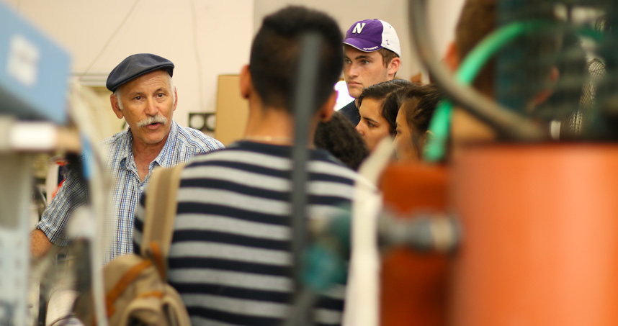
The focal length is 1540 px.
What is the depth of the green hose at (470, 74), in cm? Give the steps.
Edges: (535, 20), (423, 158)
Real size ≈ 16.1 cm
Apparent size = √((535 − 423)² + (158 − 20)²) = 178 px
Distance = focal length × real size ÷ apparent size = 1540 × 16.1 ÷ 178 = 139.3 cm
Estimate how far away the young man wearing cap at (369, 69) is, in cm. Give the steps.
Edges: (361, 20), (356, 125)
Real size ≈ 38.4 cm
Apparent size = √((361 − 356)² + (125 − 20)²) = 105 px
Distance = focal length × real size ÷ apparent size = 1540 × 38.4 ÷ 105 = 563.2 cm
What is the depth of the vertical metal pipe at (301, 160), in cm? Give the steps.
Edges: (312, 33), (296, 288)
Real size ≈ 21.0 cm
Apparent size = √((312 − 296)² + (288 − 33)²) = 256 px
Distance = focal length × real size ÷ apparent size = 1540 × 21.0 ÷ 256 = 126.3 cm
